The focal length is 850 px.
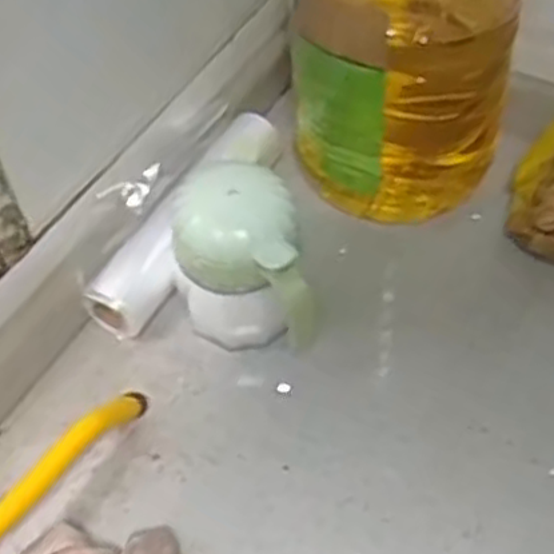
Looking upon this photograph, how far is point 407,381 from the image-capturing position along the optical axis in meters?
0.57

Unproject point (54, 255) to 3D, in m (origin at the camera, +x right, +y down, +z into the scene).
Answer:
(-0.148, -0.015, 0.581)

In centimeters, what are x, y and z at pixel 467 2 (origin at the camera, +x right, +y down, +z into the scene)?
(13.4, -19.3, 58.2)

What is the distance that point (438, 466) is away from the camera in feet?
1.76

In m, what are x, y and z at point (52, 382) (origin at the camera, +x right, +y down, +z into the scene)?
(-0.147, 0.069, 0.581)

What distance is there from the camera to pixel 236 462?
539 mm

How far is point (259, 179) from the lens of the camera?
0.54 metres

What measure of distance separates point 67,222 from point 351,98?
207mm

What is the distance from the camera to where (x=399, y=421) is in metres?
0.55

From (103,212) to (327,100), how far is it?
170 millimetres

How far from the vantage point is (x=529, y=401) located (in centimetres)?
55.9

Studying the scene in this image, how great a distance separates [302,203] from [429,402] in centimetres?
21.6

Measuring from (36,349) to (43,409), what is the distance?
0.130 ft

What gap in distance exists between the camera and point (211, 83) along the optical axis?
75.6 centimetres

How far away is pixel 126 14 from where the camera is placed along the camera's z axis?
73.0 centimetres

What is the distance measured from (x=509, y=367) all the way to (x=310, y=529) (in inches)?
6.81

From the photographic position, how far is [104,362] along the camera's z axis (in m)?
0.59

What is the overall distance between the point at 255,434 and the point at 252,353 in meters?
0.06
